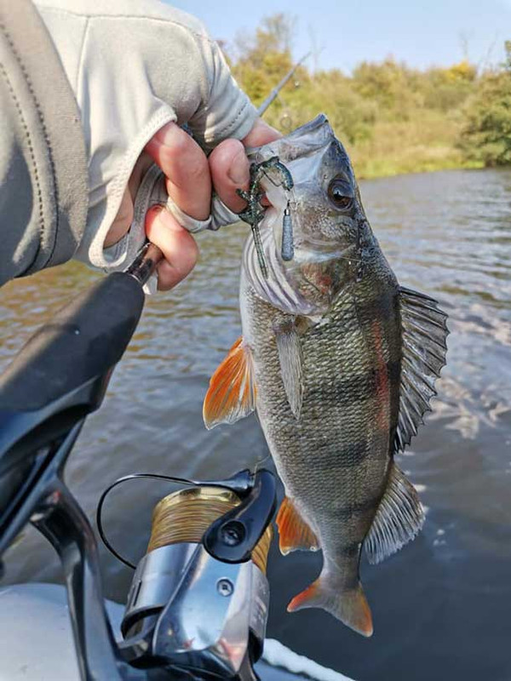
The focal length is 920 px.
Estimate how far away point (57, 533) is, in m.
0.348
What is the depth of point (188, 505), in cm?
51.7
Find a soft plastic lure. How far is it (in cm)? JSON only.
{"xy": [259, 209], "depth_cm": 47.4}
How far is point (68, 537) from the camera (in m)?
0.349
